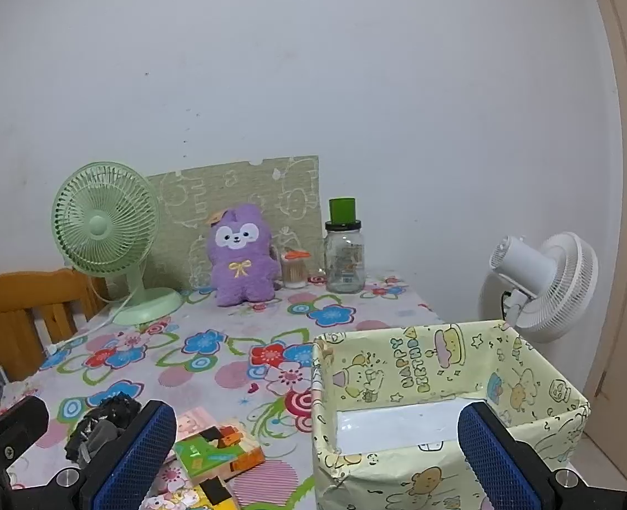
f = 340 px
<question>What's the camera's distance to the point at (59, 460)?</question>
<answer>The distance from the camera to the point at (59, 460) is 24.9cm.</answer>
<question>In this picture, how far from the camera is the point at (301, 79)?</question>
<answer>Along the camera's viewing axis, the point at (301, 79) is 71.8cm out.</answer>
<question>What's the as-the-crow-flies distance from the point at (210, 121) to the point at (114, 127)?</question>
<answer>Going straight from the point at (210, 121) to the point at (114, 127) covers 24.6cm.</answer>
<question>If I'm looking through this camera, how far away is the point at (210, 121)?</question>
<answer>The range from the camera to the point at (210, 121) is 72.1cm.</answer>
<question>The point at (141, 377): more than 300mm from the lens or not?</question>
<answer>yes</answer>
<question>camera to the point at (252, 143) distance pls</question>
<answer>Relative to the camera, the point at (252, 143) sits at a depth of 74.3cm.</answer>
